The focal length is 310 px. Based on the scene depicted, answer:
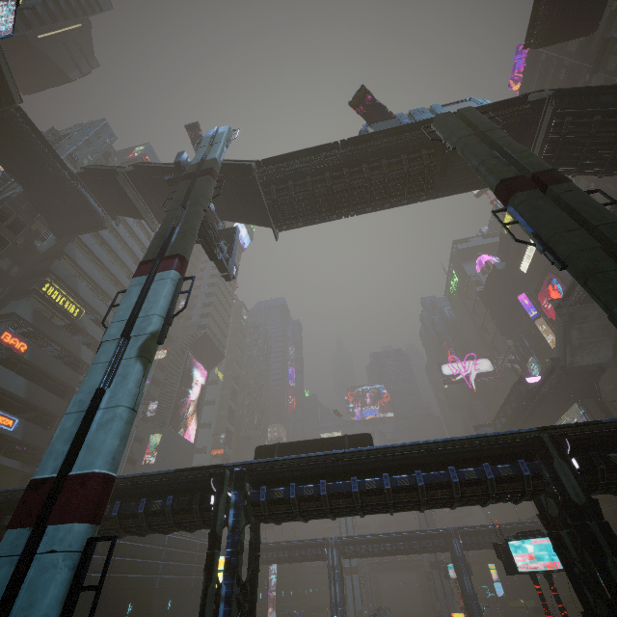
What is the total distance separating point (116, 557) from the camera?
2241 cm

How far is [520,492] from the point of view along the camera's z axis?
12.2 m

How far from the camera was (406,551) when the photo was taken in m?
34.3

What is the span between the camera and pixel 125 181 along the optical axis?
91.5 ft

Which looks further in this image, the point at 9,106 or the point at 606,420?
the point at 9,106

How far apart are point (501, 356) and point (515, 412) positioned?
3792 cm

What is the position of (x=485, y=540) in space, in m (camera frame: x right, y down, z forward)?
(19.12, 25.06, 33.34)

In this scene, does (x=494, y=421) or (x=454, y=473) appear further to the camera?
(x=494, y=421)

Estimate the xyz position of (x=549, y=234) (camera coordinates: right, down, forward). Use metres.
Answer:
(7.63, -2.34, 9.78)

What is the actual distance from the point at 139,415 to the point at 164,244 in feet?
130

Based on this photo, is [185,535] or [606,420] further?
[185,535]

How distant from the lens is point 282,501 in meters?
13.4

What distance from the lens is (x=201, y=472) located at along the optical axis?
48.8ft

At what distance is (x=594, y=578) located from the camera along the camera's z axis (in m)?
10.5

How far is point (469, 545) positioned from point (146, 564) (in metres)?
32.1

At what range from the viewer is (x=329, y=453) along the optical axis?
13.3 meters

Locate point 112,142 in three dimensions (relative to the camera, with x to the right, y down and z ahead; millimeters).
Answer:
(-29790, -25252, 46844)

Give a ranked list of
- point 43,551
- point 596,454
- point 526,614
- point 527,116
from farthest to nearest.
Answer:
point 526,614 > point 527,116 > point 596,454 > point 43,551

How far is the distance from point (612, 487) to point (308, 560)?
34866 mm

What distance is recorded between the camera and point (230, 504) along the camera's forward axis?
531 inches

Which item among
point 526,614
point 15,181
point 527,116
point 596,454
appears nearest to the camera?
point 596,454

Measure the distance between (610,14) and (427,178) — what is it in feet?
107

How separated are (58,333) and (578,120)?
45611 millimetres
